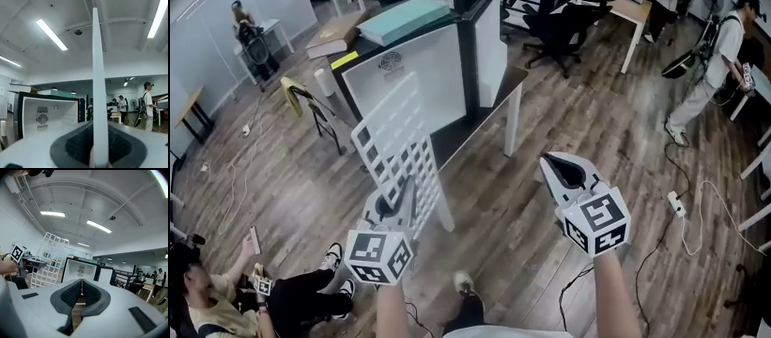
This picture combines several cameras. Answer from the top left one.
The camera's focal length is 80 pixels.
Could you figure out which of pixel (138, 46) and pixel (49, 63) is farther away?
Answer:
pixel (49, 63)
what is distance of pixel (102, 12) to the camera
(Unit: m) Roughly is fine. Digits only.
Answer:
1.5
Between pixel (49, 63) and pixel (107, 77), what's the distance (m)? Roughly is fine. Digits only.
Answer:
3.4
